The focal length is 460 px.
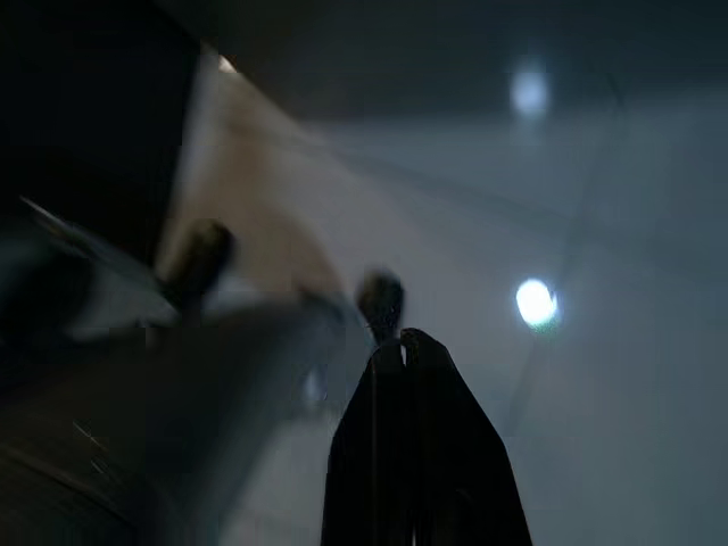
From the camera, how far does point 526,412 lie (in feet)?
2.132

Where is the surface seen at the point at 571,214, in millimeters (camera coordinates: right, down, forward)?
(275, -67, 617)

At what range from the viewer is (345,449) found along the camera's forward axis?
72 mm

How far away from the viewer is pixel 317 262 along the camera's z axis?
671mm

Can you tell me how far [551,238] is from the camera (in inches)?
24.50

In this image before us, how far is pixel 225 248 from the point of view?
0.697 metres

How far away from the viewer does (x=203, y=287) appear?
69.6 cm

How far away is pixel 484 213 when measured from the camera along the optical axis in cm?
63.0

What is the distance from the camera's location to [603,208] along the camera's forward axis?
0.614 m

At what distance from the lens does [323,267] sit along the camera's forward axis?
0.669 meters
